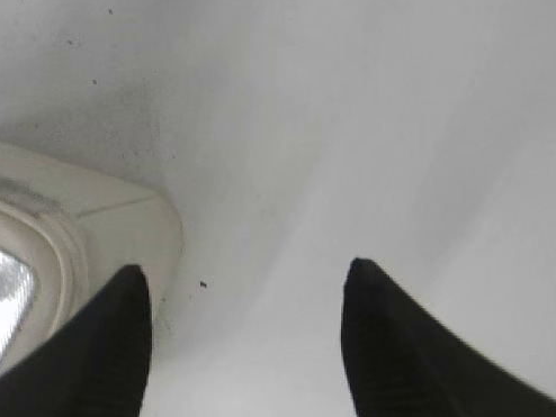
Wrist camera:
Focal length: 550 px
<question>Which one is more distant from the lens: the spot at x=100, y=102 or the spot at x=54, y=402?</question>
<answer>The spot at x=100, y=102.</answer>
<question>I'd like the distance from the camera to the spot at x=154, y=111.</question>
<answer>30.8 centimetres.</answer>
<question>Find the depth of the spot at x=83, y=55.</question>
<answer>31.0 centimetres.</answer>
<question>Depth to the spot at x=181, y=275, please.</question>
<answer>31.3 centimetres.</answer>
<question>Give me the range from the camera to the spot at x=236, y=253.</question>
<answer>30.9 centimetres.</answer>
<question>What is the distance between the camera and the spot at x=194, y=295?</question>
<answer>31.3 centimetres.</answer>
